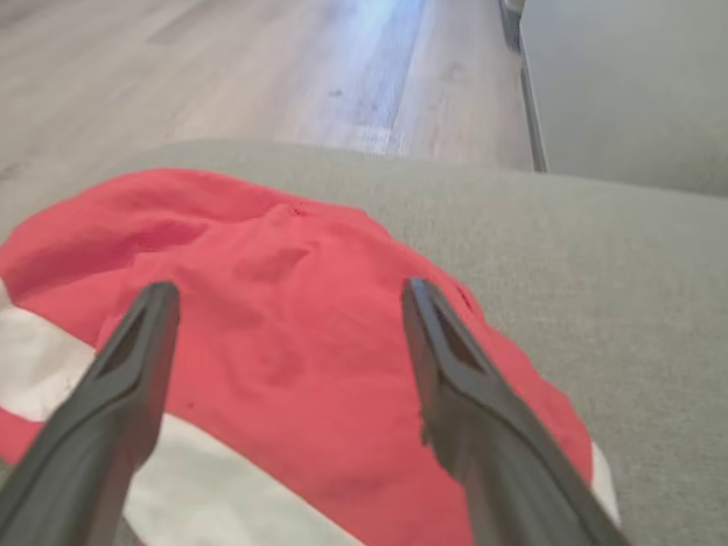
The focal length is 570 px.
Less than 100 cm from the camera: is that where the point at (652, 76) is? yep
Which has the lower depth value, the point at (18, 354) or the point at (554, 497)? Use a full sentence. Between the point at (554, 497) and the point at (18, 354), the nearer to the camera turns out to be the point at (554, 497).
Farther one, the point at (211, 303) or the point at (348, 124)? Use a full sentence. In this photo, of the point at (211, 303) and the point at (348, 124), the more distant one is the point at (348, 124).
Could you work out the distance between the point at (18, 354) and the point at (348, 124) (cm)? A rough figure will do. Use a full sentence. The distance from the point at (18, 354) to the point at (348, 124) is 107 cm.
